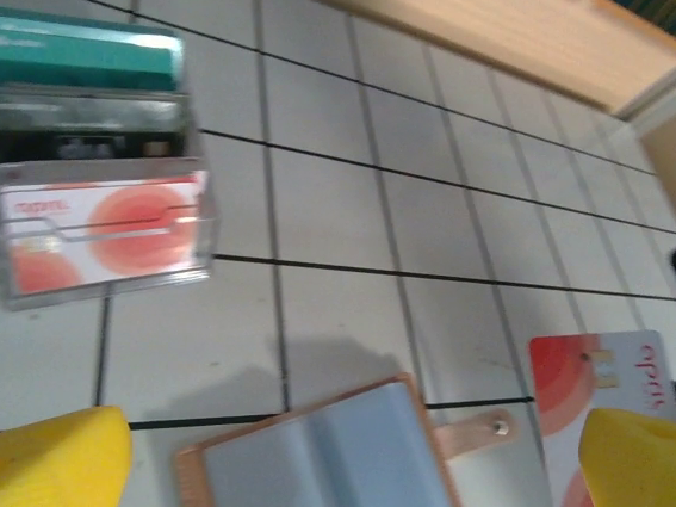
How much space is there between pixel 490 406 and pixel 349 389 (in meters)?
0.119

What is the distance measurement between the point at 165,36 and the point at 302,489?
0.256m

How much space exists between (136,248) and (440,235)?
247mm

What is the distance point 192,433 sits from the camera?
24.7 cm

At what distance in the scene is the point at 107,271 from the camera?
251 millimetres

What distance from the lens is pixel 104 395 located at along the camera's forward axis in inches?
9.31

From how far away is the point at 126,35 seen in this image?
247 mm

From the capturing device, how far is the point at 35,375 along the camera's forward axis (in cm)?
22.7

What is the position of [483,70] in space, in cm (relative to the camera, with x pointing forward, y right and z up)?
(57.5, 17.8, 22.4)

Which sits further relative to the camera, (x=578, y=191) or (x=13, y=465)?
(x=578, y=191)

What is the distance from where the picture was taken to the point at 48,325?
23.9 centimetres

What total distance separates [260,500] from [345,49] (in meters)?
0.398

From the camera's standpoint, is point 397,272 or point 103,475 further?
point 397,272

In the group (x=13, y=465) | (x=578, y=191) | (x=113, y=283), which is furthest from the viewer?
(x=578, y=191)

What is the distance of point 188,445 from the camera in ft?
0.794

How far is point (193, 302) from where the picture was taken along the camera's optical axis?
0.279m

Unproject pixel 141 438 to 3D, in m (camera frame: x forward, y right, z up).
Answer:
(0.235, -0.098, -0.093)

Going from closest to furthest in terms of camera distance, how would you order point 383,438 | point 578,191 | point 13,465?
point 13,465 < point 383,438 < point 578,191

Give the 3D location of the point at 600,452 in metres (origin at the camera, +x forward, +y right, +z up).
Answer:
(0.087, 0.049, -0.038)

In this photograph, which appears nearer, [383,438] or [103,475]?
[103,475]

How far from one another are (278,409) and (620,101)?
0.745 m

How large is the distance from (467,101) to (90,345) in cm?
44.7

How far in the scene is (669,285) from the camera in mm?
548
